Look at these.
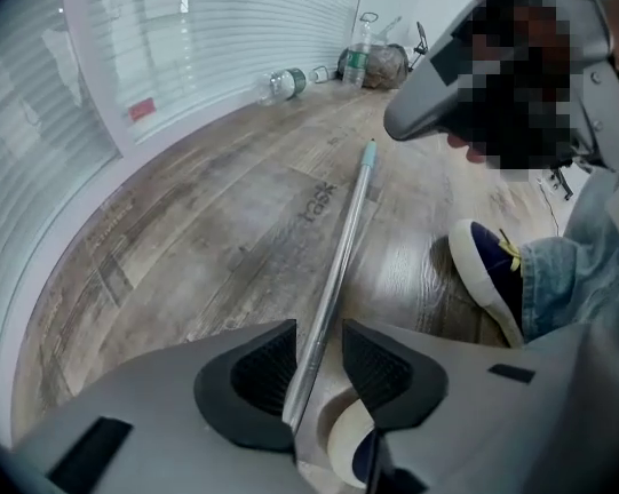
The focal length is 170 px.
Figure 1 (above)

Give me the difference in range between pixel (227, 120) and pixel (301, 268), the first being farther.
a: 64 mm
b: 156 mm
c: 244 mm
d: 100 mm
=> b
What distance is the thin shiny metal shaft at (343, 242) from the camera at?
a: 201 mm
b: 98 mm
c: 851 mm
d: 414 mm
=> a
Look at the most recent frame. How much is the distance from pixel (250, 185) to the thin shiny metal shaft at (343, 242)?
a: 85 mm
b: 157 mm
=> b
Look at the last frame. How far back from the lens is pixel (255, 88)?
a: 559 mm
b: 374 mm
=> b
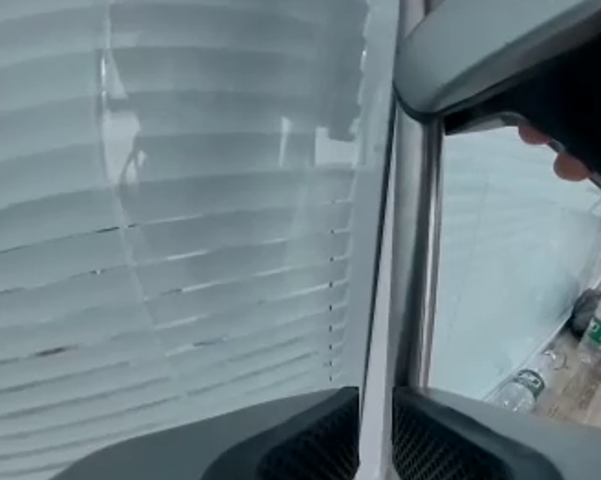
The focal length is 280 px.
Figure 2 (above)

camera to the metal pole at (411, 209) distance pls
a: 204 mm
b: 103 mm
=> b
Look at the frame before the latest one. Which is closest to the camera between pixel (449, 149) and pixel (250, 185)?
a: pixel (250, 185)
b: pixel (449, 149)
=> a
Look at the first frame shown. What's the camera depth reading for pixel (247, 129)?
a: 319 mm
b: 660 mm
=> a
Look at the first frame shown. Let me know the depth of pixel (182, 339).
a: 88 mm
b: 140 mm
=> b
